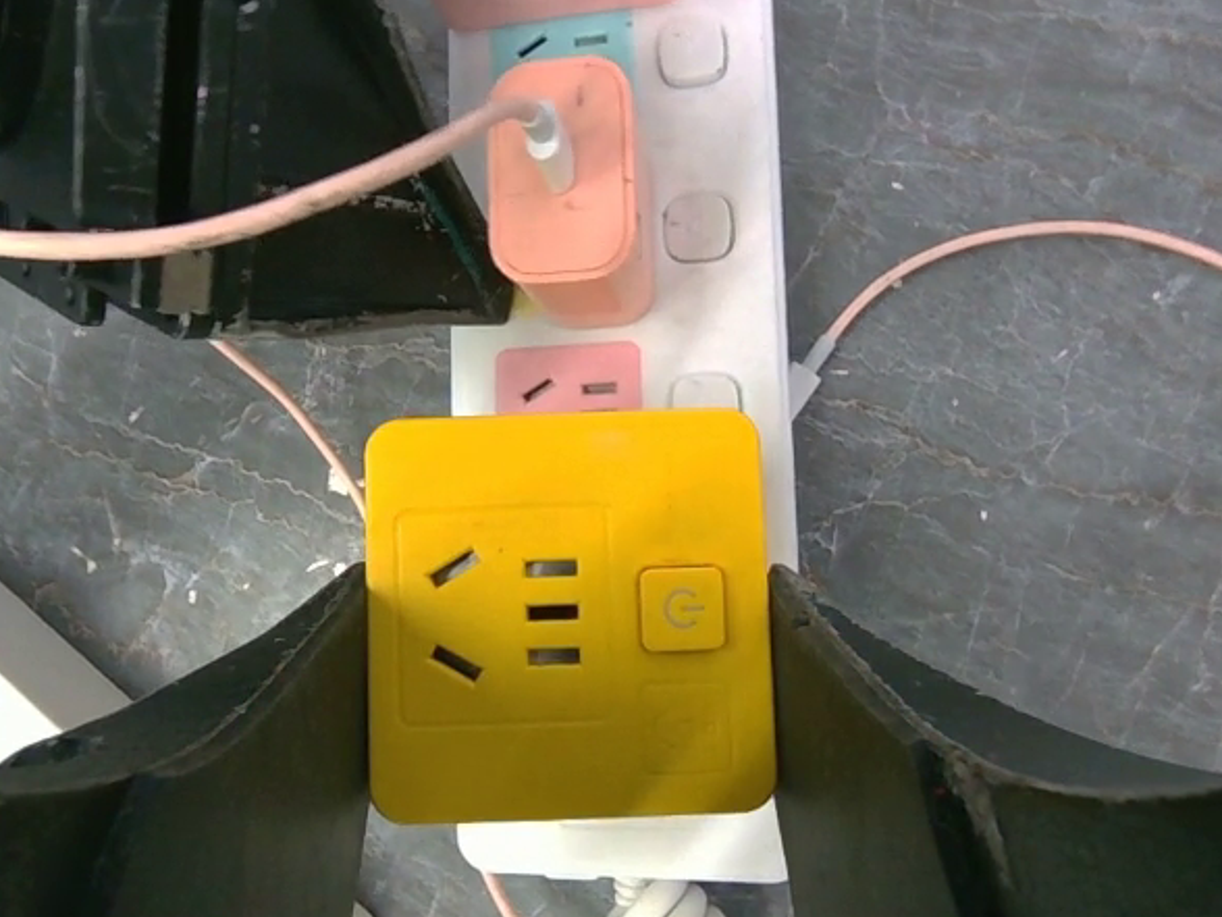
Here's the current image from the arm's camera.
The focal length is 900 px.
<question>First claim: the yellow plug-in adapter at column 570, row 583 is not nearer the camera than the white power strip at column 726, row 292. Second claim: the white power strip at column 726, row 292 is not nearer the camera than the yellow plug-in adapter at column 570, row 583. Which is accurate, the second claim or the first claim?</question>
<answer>The second claim</answer>
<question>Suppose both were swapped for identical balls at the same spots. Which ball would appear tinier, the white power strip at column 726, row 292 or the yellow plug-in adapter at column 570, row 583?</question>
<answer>The white power strip</answer>
